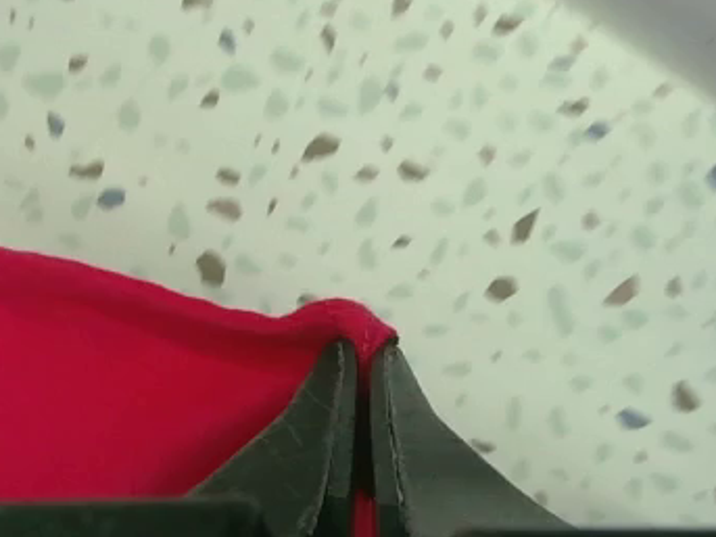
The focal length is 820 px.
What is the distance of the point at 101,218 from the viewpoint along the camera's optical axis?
47.2 cm

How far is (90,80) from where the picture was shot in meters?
0.496

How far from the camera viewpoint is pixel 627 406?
49.2 cm

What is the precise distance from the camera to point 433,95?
1.751ft

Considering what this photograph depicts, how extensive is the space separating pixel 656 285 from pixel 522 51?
0.592 feet

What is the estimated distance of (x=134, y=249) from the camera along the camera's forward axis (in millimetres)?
470

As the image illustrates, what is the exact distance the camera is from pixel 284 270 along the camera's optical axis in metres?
0.481

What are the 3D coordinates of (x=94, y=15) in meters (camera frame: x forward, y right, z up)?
(0.510, -0.163, 0.157)

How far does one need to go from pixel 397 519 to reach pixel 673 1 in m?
0.573

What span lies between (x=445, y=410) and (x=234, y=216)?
167 mm

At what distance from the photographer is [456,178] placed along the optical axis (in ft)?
1.701

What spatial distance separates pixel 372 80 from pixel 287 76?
2.17 inches

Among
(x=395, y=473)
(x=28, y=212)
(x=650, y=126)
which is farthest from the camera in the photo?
(x=650, y=126)

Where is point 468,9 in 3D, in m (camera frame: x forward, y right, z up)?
(0.559, 0.076, 0.177)

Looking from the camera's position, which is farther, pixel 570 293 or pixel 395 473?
pixel 570 293

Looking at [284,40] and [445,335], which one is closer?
[445,335]

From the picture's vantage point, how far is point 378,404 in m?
0.114

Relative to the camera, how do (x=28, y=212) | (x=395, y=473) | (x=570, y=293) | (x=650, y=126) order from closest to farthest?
(x=395, y=473) → (x=28, y=212) → (x=570, y=293) → (x=650, y=126)

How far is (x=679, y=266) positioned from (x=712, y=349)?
57mm

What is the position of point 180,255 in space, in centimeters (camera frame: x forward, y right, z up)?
(47.3, -10.1, 0.7)

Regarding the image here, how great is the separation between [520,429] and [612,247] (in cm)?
13.5

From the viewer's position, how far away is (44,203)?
0.468m
